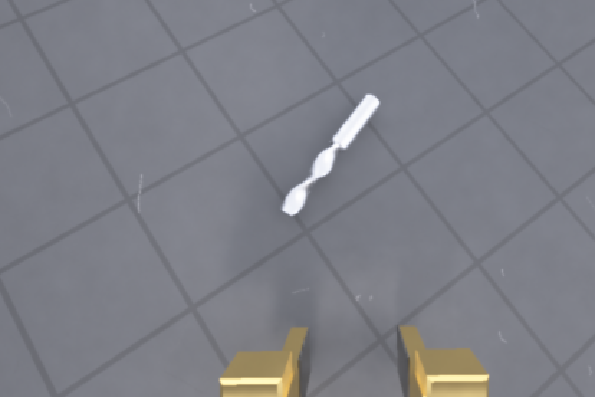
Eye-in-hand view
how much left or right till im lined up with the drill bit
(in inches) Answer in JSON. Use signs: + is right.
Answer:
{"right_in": -0.4}
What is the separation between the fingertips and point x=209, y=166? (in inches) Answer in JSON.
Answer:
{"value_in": 4.1}
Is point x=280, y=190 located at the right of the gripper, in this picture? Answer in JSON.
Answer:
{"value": false}
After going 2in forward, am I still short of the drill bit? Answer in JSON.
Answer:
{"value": false}
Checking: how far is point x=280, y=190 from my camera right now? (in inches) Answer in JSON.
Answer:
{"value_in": 6.9}
